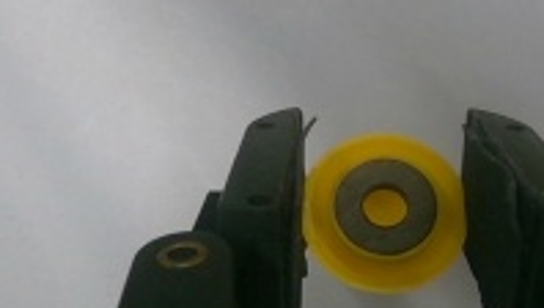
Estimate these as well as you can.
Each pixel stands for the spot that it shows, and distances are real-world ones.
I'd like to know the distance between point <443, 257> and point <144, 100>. 3.9 inches
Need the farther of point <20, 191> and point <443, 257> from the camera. Point <20, 191>
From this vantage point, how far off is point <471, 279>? 5.3 inches
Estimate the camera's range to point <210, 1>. 6.7 inches
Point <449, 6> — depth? 6.3 inches
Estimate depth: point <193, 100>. 6.3 inches
